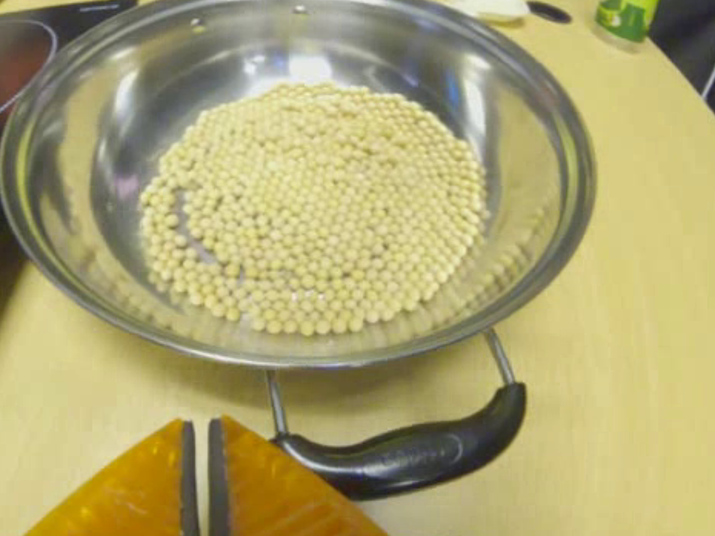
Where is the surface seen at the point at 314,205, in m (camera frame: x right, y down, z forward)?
(-0.021, -0.035, 0.244)

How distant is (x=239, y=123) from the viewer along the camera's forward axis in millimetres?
268

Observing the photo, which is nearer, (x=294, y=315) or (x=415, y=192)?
(x=294, y=315)

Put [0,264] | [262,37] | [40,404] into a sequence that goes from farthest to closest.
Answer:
[262,37] > [0,264] > [40,404]

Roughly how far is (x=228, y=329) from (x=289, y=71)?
0.193m

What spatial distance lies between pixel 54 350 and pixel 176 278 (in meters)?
0.072

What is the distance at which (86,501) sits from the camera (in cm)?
8.8

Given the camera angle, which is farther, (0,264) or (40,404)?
(0,264)

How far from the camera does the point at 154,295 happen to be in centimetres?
19.7

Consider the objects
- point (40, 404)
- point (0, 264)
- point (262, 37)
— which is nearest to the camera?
point (40, 404)

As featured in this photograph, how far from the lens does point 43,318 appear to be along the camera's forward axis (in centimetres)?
20.4

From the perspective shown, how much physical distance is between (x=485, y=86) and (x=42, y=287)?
10.87 inches

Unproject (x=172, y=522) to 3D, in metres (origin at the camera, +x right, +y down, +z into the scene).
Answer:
(-0.034, 0.063, 0.087)

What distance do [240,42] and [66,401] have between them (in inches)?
10.11

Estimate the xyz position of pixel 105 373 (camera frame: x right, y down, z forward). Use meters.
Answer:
(-0.110, 0.057, 0.196)

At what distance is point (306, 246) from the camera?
23.1 cm

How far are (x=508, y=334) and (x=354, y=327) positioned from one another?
0.081 metres

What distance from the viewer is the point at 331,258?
0.753ft

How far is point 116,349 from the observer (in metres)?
0.203

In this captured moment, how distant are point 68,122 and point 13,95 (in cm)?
7.7

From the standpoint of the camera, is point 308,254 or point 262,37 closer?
point 308,254

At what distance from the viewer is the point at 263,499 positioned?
0.334 feet

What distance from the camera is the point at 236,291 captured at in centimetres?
21.4
